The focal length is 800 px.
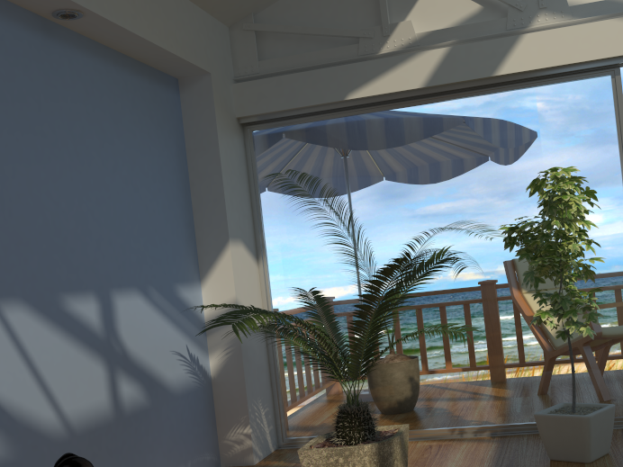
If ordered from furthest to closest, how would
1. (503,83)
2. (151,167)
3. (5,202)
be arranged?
1. (503,83)
2. (151,167)
3. (5,202)

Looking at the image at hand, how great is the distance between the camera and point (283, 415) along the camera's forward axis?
15.8 ft

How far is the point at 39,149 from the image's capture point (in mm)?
3287

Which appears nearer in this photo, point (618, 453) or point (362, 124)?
point (618, 453)

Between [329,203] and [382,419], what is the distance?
4.33ft

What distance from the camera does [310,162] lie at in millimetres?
4813

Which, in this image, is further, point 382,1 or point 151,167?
point 382,1

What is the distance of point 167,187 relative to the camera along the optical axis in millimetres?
4311

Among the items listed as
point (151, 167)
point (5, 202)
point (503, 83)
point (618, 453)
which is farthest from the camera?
point (503, 83)

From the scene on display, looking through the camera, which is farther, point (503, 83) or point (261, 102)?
point (261, 102)

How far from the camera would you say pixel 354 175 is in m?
4.73

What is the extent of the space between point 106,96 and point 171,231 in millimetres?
800

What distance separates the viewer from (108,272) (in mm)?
3649

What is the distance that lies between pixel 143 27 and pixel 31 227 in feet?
3.90

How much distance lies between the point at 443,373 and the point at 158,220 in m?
1.82

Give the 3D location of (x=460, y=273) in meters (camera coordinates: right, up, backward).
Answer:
(0.86, -0.23, -4.54)

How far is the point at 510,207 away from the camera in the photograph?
14.6 feet

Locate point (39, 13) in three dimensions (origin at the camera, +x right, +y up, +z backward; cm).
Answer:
(-110, 90, -339)

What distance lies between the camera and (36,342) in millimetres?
3102

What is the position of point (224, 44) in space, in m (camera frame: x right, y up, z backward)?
(-0.51, 1.11, -4.80)

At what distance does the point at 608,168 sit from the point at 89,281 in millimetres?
2762

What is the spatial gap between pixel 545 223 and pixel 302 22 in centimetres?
201

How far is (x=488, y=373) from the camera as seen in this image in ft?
14.7
